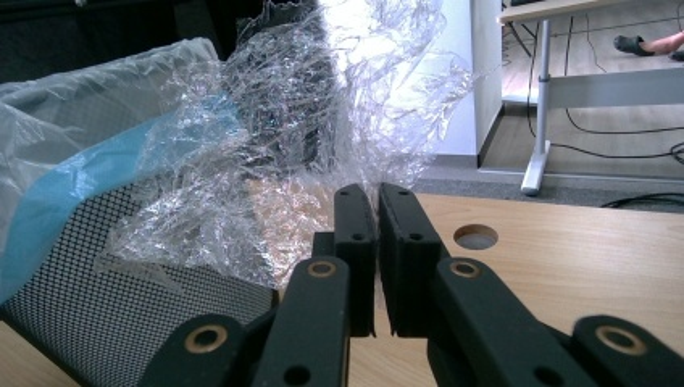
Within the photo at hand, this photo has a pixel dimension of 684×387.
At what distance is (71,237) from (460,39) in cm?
162.7

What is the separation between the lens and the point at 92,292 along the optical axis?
22.1 centimetres

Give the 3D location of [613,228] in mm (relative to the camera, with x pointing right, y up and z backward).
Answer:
(292, -38, -373)

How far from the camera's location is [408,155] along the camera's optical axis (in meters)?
0.13

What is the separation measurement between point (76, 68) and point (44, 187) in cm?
124.4

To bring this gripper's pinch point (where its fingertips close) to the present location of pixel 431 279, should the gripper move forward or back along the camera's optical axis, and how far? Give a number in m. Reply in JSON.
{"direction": "back", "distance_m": 0.037}

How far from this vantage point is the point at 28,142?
0.496ft

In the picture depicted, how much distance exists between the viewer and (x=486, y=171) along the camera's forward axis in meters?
1.70

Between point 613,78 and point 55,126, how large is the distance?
1833 mm

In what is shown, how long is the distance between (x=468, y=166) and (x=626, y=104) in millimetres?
680

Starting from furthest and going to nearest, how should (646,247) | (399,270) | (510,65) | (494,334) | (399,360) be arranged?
(510,65), (646,247), (399,360), (399,270), (494,334)

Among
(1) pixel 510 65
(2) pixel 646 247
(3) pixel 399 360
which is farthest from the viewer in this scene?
(1) pixel 510 65

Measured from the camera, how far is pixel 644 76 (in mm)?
1384

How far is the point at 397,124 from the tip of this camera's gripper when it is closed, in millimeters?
40

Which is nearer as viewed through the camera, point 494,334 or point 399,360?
point 494,334

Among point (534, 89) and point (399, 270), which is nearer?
point (399, 270)

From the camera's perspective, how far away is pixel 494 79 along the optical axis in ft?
6.46

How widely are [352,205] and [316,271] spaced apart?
0.084ft

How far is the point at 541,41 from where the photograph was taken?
1433 millimetres

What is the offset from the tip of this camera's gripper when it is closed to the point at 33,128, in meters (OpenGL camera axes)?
(-0.145, 0.035, -0.042)

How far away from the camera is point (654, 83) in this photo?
1.38 metres

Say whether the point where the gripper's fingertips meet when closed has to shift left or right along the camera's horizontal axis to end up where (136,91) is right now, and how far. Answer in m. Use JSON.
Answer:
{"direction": "left", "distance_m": 0.116}

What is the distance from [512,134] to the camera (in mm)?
1979

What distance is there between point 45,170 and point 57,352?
171mm

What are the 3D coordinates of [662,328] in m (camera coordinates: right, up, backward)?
(0.250, -0.105, -0.272)

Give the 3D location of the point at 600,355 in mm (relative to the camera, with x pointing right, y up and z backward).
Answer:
(38, -24, -51)

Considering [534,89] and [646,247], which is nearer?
[646,247]
